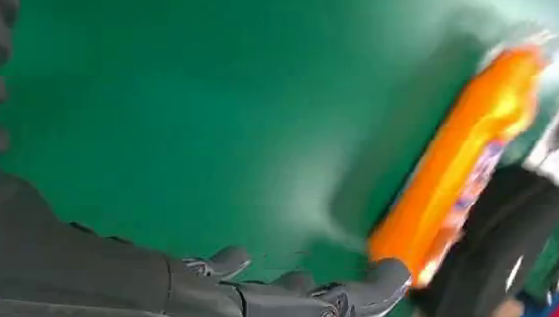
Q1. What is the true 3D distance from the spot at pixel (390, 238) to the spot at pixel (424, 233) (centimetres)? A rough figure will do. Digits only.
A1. 4

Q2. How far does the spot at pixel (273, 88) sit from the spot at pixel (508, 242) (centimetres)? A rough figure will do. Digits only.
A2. 42

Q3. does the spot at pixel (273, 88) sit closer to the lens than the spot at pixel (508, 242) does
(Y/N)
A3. Y.

